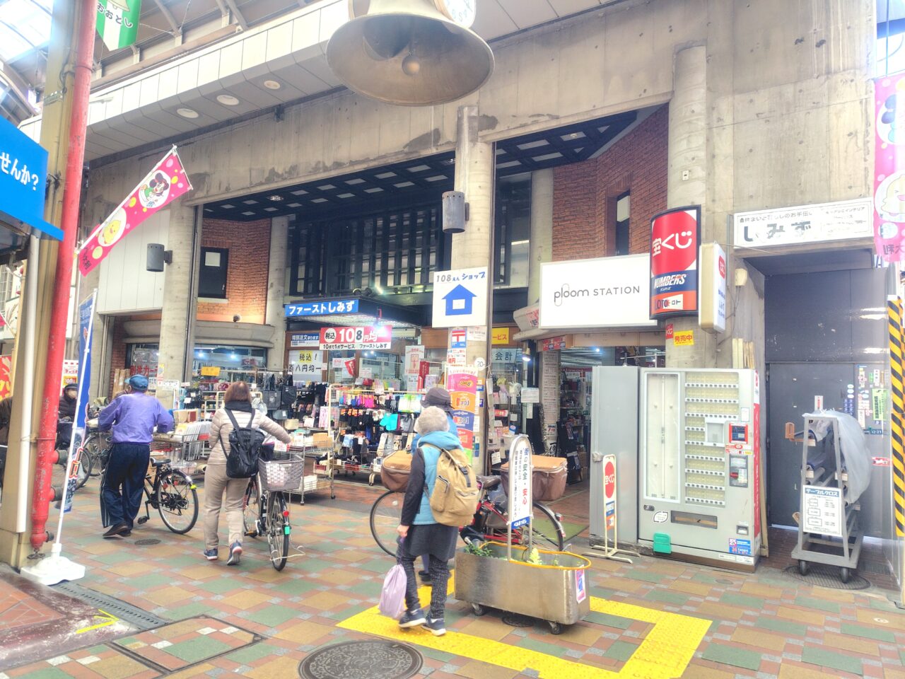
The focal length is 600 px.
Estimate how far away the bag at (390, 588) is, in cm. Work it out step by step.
Endpoints: (400, 563), (389, 617)
Physical size ≈ 35.5 cm
Size in the image = √((400 - 389)² + (617 - 563)²) = 55 px
Distance = focal length · physical size / size in the image = 600 · 35.5 / 55 = 387.3 cm
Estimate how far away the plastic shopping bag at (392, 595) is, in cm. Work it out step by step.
Endpoints: (399, 563), (390, 618)
Physical size ≈ 35.6 cm
Size in the image = √((399 - 390)² + (618 - 563)²) = 56 px
Distance = focal length · physical size / size in the image = 600 · 35.6 / 56 = 381.4 cm
